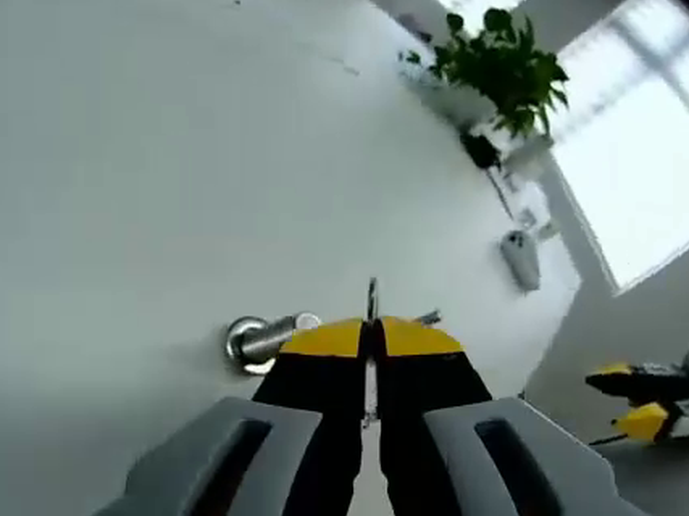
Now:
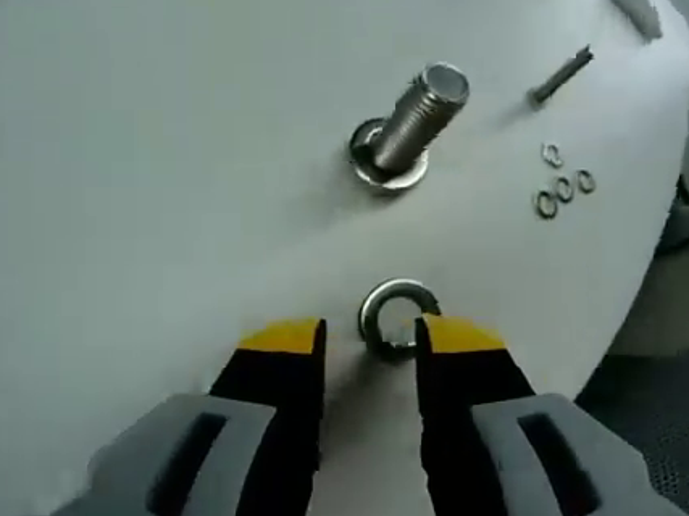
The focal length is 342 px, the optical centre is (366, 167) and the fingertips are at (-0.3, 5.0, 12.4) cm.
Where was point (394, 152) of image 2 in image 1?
[260, 349]
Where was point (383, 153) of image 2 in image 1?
[250, 346]
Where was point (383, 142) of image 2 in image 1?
[254, 339]
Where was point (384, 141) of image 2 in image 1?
[256, 339]
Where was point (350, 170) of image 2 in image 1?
[222, 345]
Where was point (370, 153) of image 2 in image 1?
[241, 341]
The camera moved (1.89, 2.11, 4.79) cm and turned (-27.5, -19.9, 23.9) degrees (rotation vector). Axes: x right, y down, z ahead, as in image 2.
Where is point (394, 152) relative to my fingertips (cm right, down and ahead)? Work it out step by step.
Match in image 1: (260, 349)
Lens distortion: too large to triangulate
Depth by eye ≈ 13.5 cm
Right of the camera = (x - centre x) * depth / focal length = (394 - 366) * 13.5 / 342 = 1.1 cm
Down from the camera = (y - centre y) * depth / focal length = (152 - 167) * 13.5 / 342 = -0.6 cm
From the fingertips = (right, down, depth) - fingertips = (1.1, -0.6, 13.5) - (-0.3, 5.0, 12.4) = (1.4, -5.6, 1.1) cm
Is that point where the fingertips would close? no
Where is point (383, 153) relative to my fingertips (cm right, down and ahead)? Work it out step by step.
Match in image 1: (250, 346)
Lens distortion: too large to triangulate
Depth by eye ≈ 14.0 cm
Right of the camera = (x - centre x) * depth / focal length = (383 - 366) * 14.0 / 342 = 0.7 cm
Down from the camera = (y - centre y) * depth / focal length = (153 - 167) * 14.0 / 342 = -0.6 cm
From the fingertips = (right, down, depth) - fingertips = (0.7, -0.6, 14.0) - (-0.3, 5.0, 12.4) = (1.0, -5.6, 1.6) cm
Is that point where the fingertips would close? no
